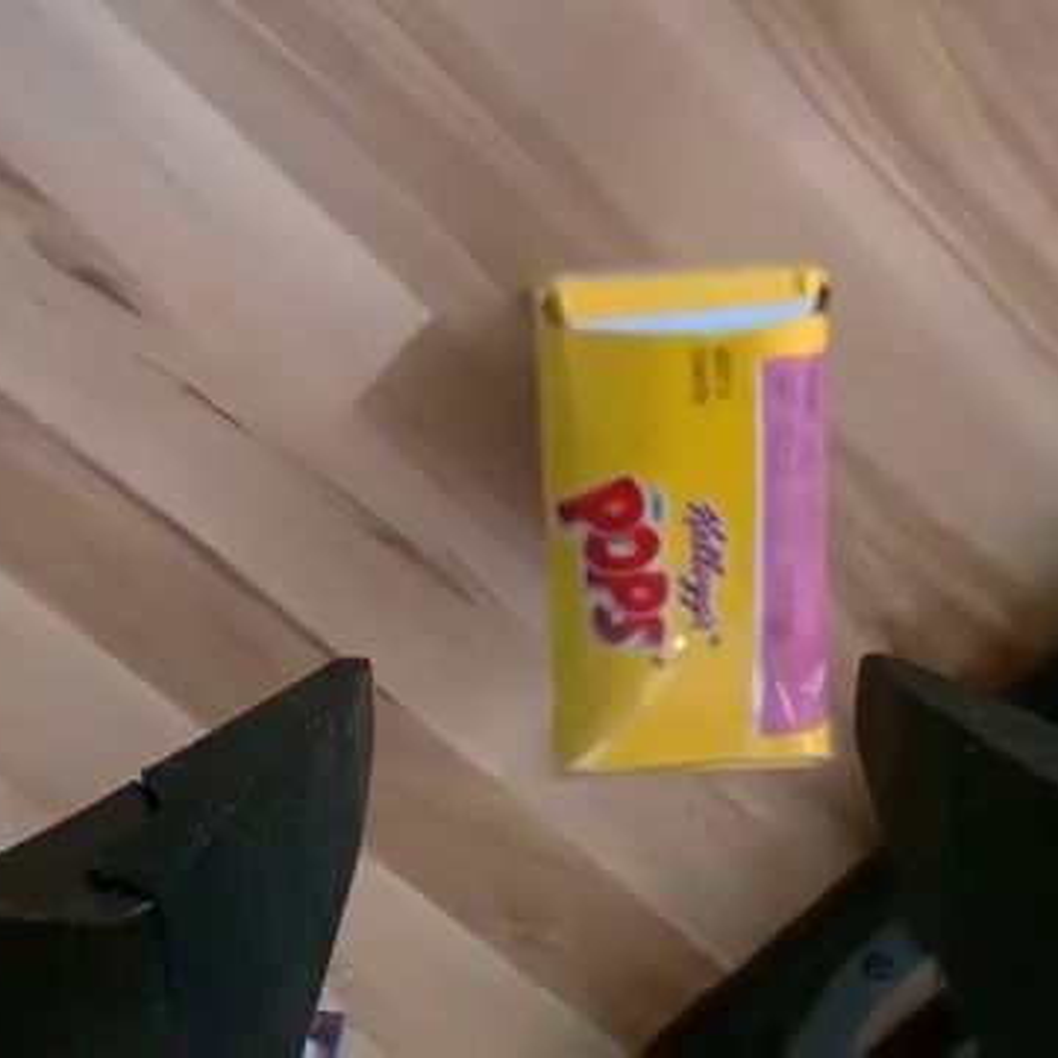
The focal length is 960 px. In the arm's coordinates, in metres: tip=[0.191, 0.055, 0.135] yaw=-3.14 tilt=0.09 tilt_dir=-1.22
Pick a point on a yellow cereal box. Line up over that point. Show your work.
Yellow cereal box: pixel (683, 351)
Spot straight below the gripper: (616, 614)
Offset right in the picture ≈ 0.007 m
Offset up in the picture ≈ 0.036 m
Picture right, in the arm's axes = (cos(yaw), sin(yaw)) = (cos(-3.14), sin(-3.14)) = (-1.000, -0.002)
Picture up, in the arm's axes = (-sin(yaw), cos(yaw)) = (0.002, -1.000)
Move = offset right * picture right + offset up * picture up = 0.007 * (-1.000, -0.002) + 0.036 * (0.002, -1.000) = (-0.007, -0.036) m
New position = tip + move = (0.191, 0.055) + (-0.007, -0.036) = (0.184, 0.019) m
Length of the move = sqrt((-0.007)^2 + (-0.036)^2) = 0.037 m
Lined up already (within 0.02 m)? 0.037 >= 0.02, so no
